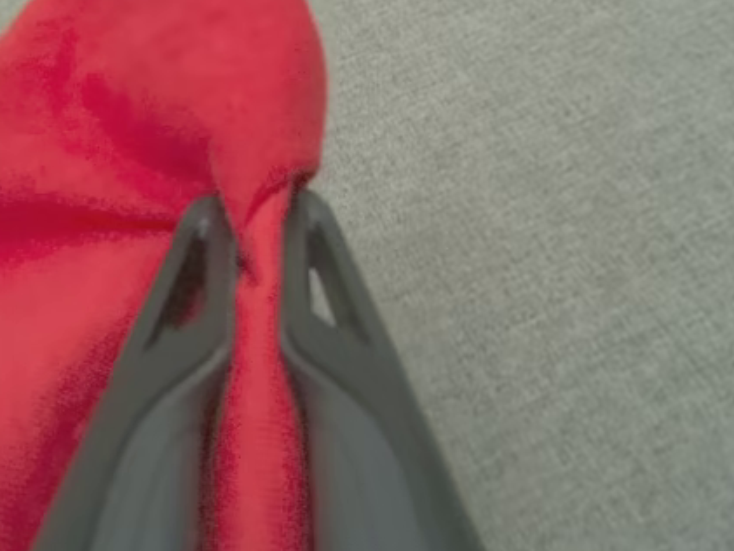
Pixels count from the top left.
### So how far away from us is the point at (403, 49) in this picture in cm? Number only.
22.5

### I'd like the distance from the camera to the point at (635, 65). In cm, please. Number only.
21.4

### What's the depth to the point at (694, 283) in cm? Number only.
17.9

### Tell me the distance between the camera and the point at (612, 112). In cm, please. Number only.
20.6

